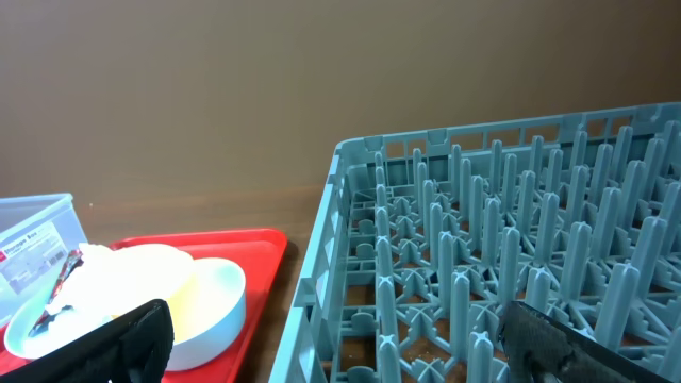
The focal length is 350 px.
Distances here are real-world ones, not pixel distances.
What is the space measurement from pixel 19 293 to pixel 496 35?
2.342 feet

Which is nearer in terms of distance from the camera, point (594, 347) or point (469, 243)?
point (594, 347)

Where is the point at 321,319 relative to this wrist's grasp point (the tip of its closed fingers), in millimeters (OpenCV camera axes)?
(-11, 64, 170)

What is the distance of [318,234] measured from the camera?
0.30 metres

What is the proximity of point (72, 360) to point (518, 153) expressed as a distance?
518 millimetres

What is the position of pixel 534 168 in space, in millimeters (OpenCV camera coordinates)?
(270, -30, 468)

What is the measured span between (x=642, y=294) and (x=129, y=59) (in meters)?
0.75

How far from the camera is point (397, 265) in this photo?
0.38 metres

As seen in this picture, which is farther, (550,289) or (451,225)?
(451,225)

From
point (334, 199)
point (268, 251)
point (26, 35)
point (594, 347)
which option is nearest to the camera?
point (594, 347)

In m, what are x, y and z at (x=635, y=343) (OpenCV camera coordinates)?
(0.230, 0.117, 0.263)

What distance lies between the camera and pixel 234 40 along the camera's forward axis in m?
0.55

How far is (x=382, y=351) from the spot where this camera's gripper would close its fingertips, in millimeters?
122

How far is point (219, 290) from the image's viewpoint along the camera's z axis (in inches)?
14.13

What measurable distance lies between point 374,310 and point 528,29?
1.487 ft

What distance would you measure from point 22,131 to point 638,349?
967 mm

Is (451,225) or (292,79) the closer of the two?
(451,225)

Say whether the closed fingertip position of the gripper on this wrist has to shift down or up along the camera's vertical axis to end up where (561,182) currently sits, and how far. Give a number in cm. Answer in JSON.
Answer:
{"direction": "up", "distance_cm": 4.6}

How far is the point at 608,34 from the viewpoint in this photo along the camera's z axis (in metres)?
0.48

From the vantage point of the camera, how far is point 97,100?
625 millimetres

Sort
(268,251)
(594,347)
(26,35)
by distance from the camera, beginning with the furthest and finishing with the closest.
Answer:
(26,35), (268,251), (594,347)

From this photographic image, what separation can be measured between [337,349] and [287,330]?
0.339ft

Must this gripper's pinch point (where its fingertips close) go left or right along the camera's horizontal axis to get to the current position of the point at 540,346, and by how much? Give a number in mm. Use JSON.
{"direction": "right", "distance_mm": 46}

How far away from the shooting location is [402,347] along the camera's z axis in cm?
28.6

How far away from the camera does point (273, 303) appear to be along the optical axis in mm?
375

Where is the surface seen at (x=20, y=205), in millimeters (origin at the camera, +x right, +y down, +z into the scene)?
(-467, 22, 505)

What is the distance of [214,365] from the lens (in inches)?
12.07
